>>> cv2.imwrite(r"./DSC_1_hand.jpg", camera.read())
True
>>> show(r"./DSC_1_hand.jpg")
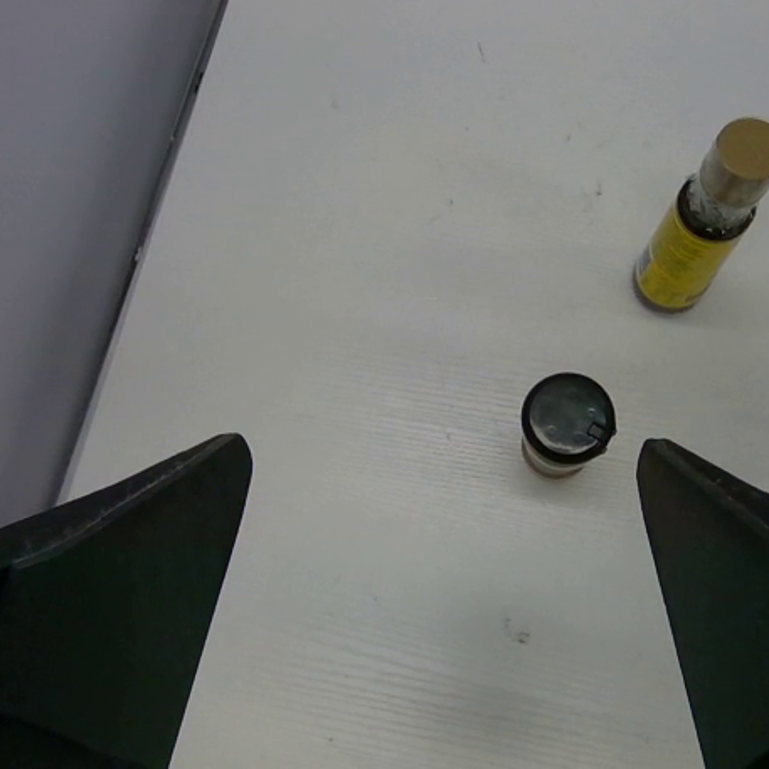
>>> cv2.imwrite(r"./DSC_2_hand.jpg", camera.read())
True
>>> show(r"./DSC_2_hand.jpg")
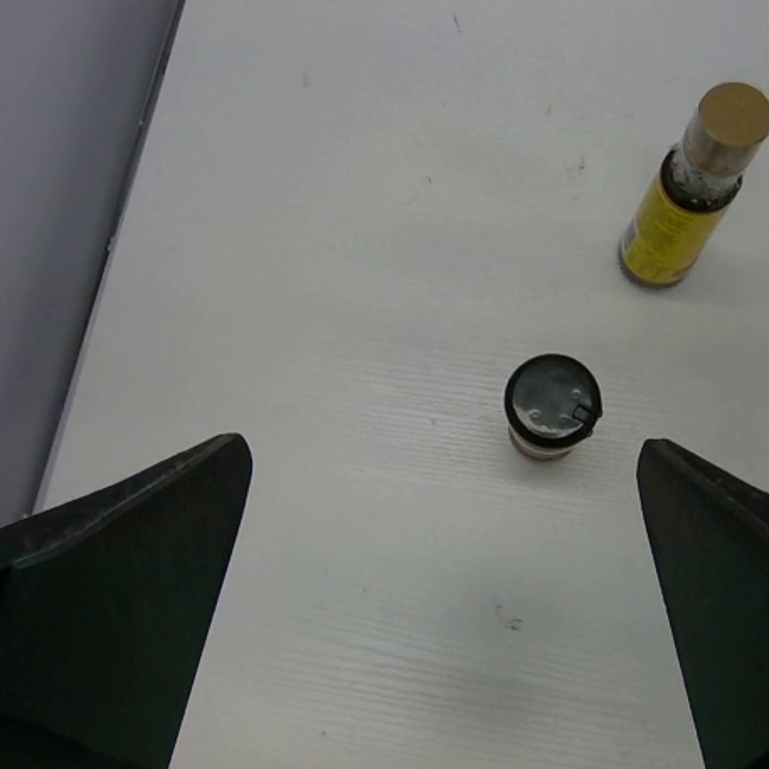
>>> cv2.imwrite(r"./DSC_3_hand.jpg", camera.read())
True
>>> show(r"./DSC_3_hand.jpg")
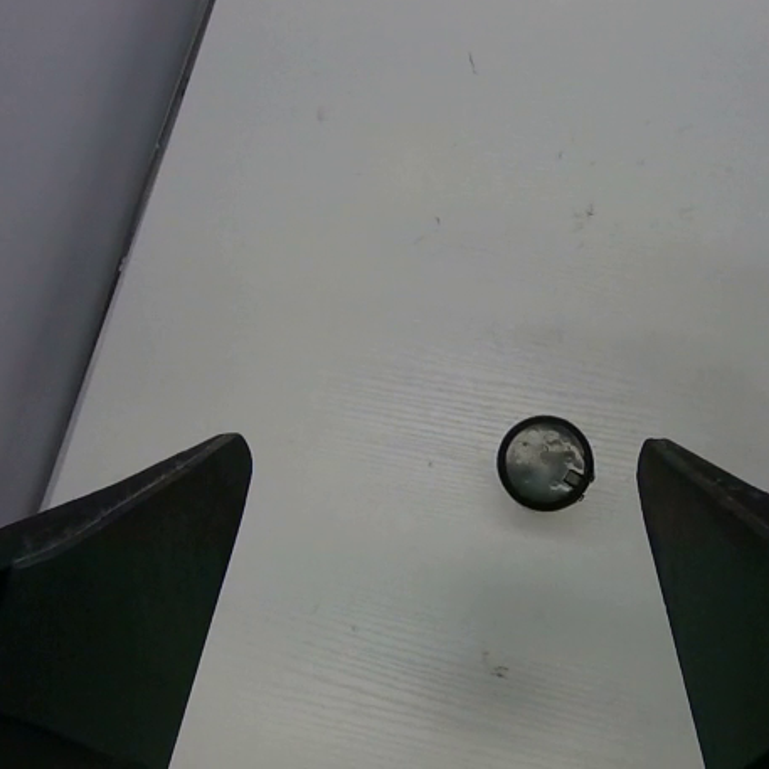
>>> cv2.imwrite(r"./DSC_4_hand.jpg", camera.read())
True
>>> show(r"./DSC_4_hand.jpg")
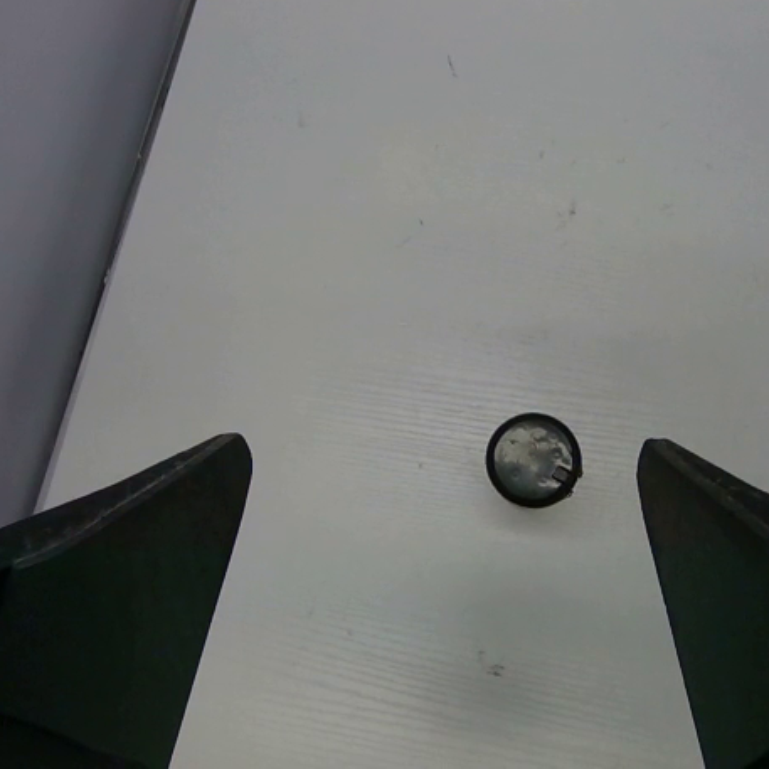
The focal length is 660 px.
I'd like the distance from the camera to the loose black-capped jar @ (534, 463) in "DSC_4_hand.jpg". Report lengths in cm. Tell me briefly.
27.6 cm.
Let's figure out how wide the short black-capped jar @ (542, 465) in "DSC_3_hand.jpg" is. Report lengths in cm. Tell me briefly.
About 4.0 cm.
